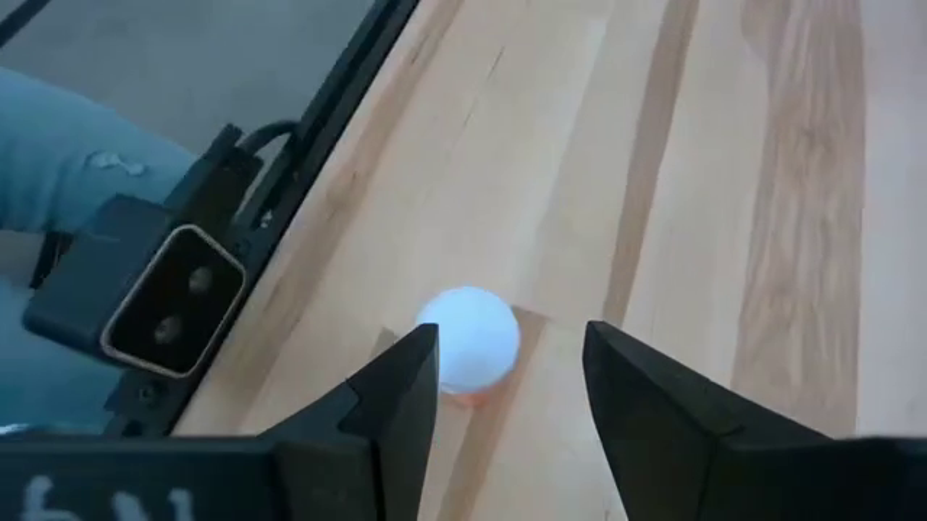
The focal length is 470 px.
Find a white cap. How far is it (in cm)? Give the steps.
Location: (471, 316)
Endpoints: (455, 290), (490, 386)
Size in the image = √((490 − 455)² + (386 − 290)²) = 102 px
True size ≈ 2.6 cm
Depth = focal length × true size / size in the image = 470 × 2.6 / 102 = 12.0 cm
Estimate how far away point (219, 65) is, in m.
1.25
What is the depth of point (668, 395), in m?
0.07
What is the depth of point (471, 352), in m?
0.12
